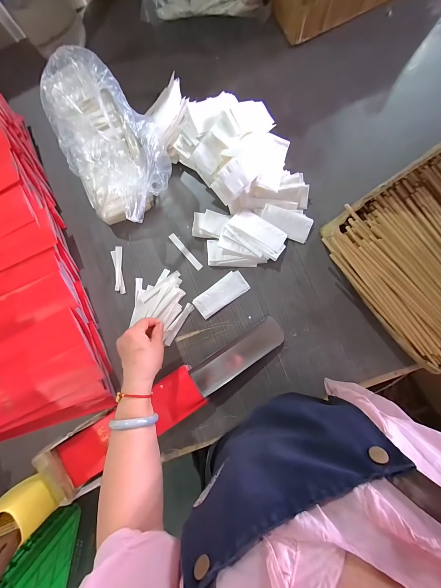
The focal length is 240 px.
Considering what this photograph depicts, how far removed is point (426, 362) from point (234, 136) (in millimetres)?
484

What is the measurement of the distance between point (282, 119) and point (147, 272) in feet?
1.36

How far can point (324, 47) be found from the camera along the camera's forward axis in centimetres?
49.4

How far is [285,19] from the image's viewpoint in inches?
18.19

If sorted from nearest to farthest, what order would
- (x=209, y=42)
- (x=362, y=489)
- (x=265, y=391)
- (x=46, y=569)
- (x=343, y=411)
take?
(x=362, y=489), (x=343, y=411), (x=265, y=391), (x=209, y=42), (x=46, y=569)

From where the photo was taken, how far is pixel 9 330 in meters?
0.46

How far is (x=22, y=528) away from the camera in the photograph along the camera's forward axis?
1.200 feet

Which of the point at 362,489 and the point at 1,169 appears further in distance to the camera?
the point at 1,169

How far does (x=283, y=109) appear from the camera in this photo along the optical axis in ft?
1.64

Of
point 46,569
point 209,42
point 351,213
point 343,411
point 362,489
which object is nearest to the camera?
point 362,489

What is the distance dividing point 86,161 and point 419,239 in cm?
58.3

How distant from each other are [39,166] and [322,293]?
2.081ft

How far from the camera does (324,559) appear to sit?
18.1 cm

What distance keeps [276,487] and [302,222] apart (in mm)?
401

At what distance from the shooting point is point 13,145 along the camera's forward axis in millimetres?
467

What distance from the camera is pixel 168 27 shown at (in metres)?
0.50

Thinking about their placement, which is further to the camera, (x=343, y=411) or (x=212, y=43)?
(x=212, y=43)

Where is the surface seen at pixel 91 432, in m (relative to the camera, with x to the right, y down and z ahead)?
(-0.237, 0.255, 0.445)

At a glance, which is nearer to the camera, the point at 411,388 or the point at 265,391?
the point at 265,391

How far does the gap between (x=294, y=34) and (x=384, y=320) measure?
22.23 inches

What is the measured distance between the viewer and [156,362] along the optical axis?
384 mm

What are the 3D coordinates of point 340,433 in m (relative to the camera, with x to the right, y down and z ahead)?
(0.129, 0.149, 0.259)

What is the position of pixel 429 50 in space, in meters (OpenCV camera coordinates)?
(0.422, -0.492, 0.489)
